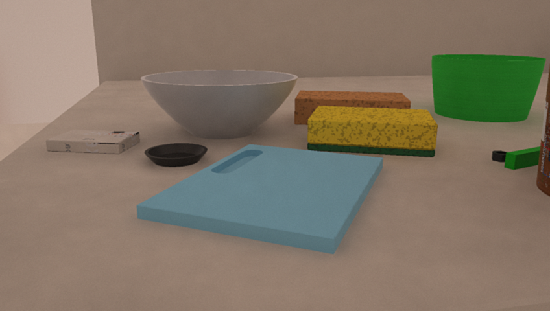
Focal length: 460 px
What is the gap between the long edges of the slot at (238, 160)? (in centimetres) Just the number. 1.7
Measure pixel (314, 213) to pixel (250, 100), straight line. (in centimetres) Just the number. 18.8
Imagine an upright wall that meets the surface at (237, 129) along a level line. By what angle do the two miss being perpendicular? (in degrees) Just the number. 44
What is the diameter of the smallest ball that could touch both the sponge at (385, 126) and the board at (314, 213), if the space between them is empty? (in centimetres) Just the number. 3.0
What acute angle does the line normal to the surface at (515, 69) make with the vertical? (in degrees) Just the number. 85
